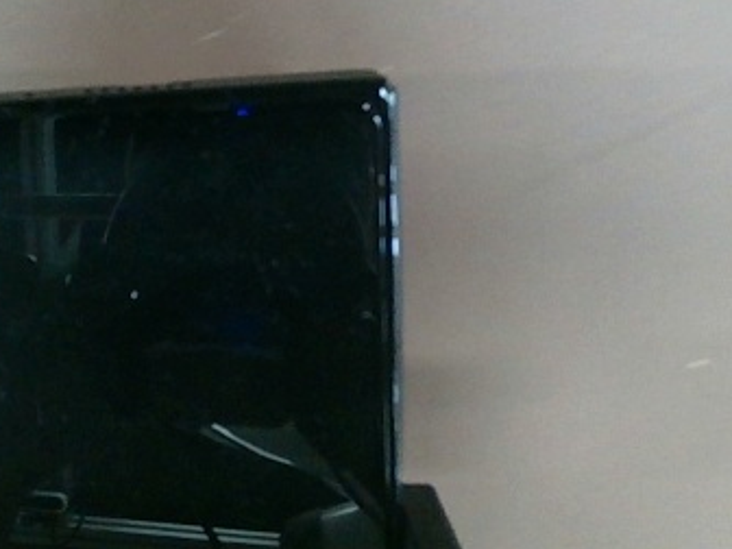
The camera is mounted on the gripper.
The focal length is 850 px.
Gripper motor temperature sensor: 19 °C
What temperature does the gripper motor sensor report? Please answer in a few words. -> 19 °C
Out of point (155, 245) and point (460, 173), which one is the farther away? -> point (460, 173)
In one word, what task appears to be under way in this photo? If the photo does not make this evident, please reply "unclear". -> Unclear
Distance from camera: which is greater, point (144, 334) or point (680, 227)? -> point (680, 227)
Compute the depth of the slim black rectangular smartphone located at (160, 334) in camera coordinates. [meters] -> 0.122 m
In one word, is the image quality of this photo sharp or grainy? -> Grainy
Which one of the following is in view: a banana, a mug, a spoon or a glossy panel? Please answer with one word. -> Panel
